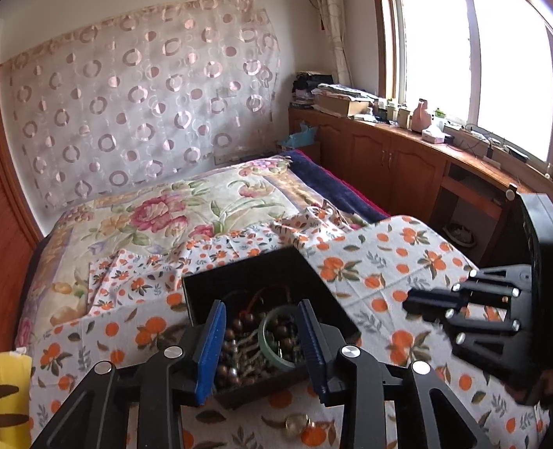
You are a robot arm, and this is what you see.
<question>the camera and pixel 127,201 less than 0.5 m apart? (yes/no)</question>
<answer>No.</answer>
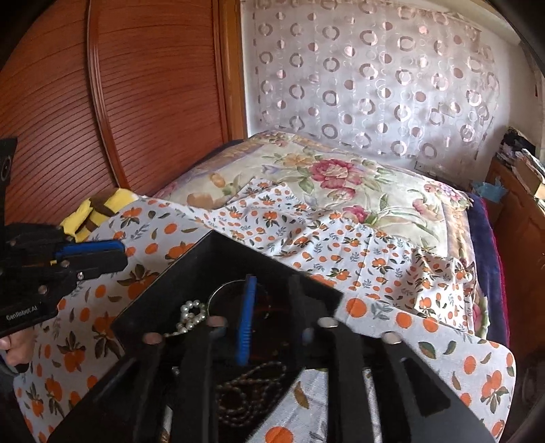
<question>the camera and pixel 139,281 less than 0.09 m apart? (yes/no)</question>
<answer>No.</answer>
